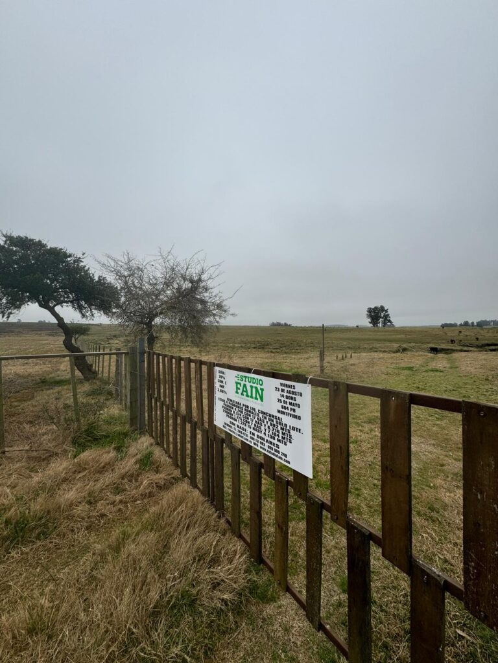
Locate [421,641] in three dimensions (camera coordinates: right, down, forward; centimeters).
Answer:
(75, 134, 123)

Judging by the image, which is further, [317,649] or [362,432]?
[362,432]

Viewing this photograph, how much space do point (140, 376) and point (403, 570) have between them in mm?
4277

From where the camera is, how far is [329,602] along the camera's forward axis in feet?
6.45

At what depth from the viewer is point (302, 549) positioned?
2.42 meters

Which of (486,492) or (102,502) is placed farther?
(102,502)

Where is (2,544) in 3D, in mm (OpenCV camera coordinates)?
(-2046, 1766, 2354)

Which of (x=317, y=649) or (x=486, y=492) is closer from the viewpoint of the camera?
(x=486, y=492)

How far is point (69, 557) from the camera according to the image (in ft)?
7.43

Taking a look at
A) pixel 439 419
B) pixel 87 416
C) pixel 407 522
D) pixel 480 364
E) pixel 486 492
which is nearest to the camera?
pixel 486 492

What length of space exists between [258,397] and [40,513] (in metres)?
2.39

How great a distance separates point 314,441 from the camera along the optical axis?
5016 mm

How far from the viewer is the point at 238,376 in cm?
234

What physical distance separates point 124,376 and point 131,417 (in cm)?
225

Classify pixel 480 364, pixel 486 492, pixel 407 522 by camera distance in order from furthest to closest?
pixel 480 364, pixel 407 522, pixel 486 492

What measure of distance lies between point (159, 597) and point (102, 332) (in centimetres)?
2048

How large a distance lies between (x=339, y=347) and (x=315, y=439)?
78.9 feet

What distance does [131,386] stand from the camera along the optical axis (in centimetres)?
473

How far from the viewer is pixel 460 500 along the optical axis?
319cm

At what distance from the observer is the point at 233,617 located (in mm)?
1799

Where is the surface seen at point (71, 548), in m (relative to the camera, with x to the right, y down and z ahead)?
(-1.47, 1.81, 2.36)

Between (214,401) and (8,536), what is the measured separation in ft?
6.76

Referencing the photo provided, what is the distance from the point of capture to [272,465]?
2.01 meters
